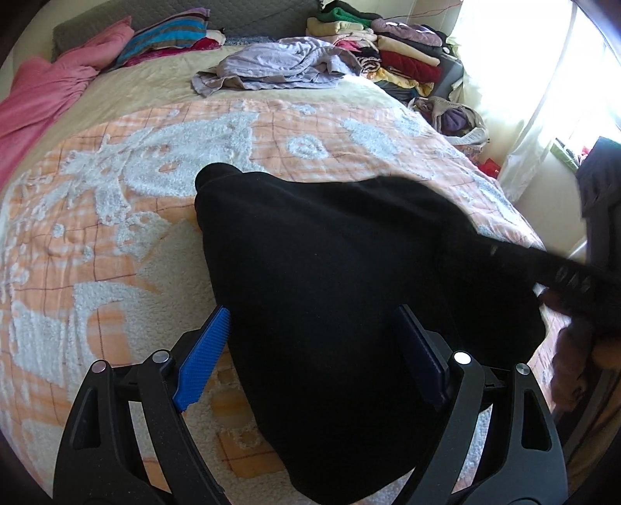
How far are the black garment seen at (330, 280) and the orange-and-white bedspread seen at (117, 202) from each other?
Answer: roughly 0.251 m
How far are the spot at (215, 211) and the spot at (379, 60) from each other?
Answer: roughly 1.593 m
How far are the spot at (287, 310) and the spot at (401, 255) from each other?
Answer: roughly 0.088 m
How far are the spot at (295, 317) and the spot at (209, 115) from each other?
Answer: roughly 0.394 m
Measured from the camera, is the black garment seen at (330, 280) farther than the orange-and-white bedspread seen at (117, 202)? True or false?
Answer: false
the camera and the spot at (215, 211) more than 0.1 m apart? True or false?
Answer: true
